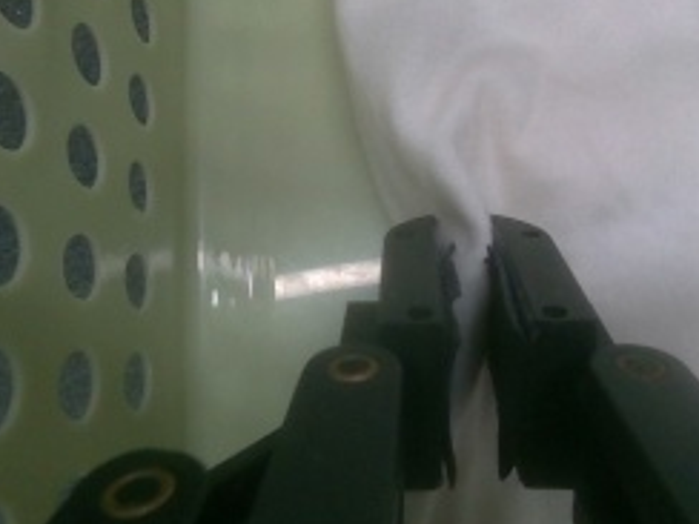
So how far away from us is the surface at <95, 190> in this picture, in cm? 8.9 centimeters.
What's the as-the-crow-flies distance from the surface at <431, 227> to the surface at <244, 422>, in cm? 5.1 centimeters.
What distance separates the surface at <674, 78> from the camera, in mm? 106 millimeters.
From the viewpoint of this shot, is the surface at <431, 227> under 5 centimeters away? No.
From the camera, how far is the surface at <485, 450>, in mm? 89 millimeters.
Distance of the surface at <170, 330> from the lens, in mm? 110 millimeters.
